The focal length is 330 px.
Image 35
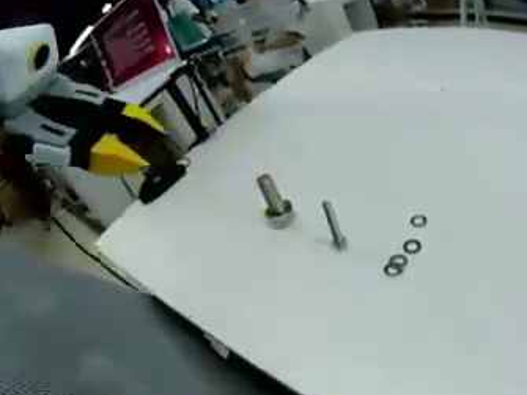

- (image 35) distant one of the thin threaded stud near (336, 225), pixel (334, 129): pixel (334, 129)
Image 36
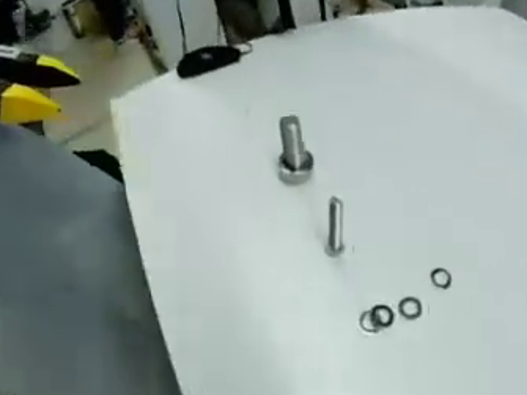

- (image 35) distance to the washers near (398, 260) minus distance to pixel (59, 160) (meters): 0.07
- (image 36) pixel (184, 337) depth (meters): 0.24
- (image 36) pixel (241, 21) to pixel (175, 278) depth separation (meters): 1.84
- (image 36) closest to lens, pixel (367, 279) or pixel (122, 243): pixel (367, 279)
